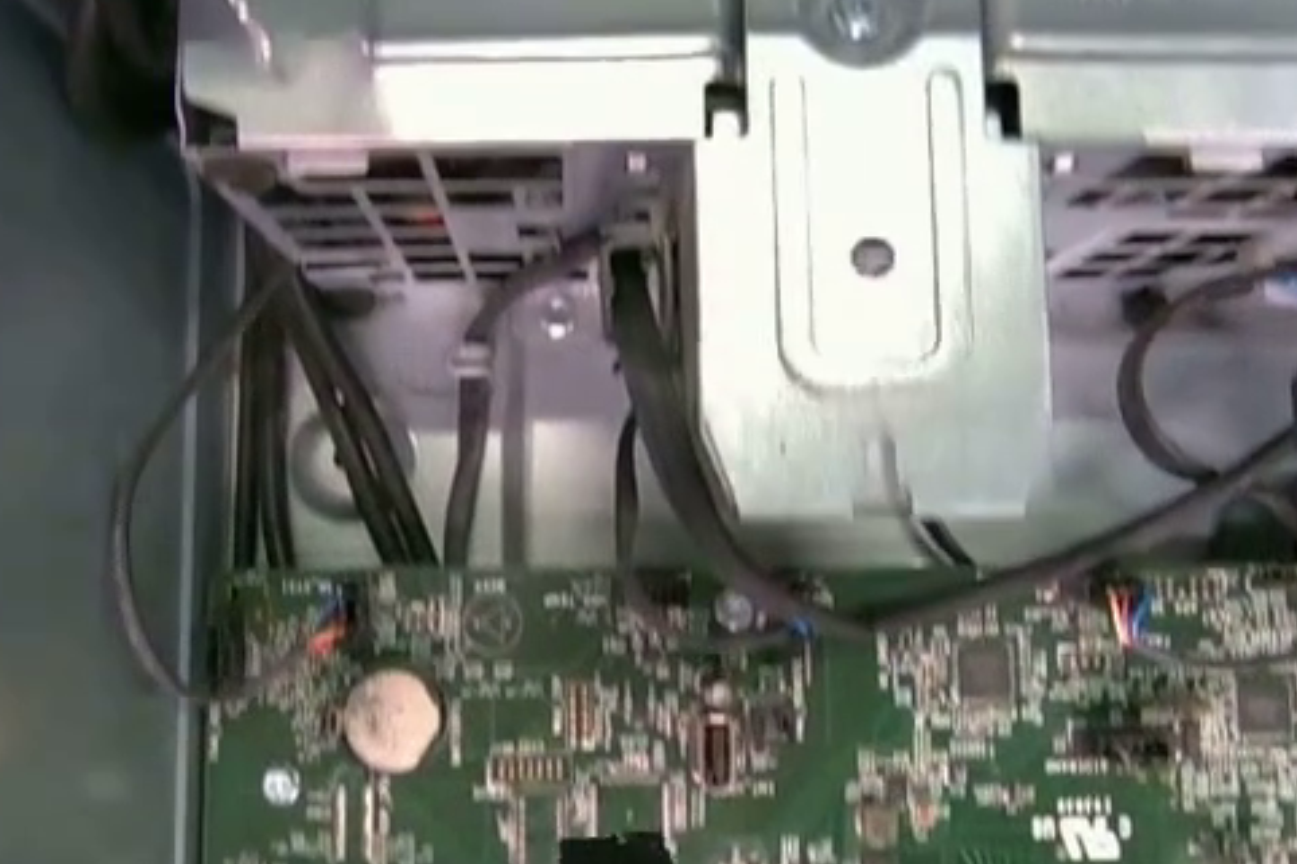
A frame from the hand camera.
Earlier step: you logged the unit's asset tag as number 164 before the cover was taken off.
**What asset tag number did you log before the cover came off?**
Number 164.

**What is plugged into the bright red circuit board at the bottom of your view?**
The circuit board is green, not red; cables are plugged into it.

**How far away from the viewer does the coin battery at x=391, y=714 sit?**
21.6 centimetres

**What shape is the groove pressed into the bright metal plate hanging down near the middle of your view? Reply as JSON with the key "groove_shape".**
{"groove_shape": "U-shaped"}

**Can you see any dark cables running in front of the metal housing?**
Yes, several.

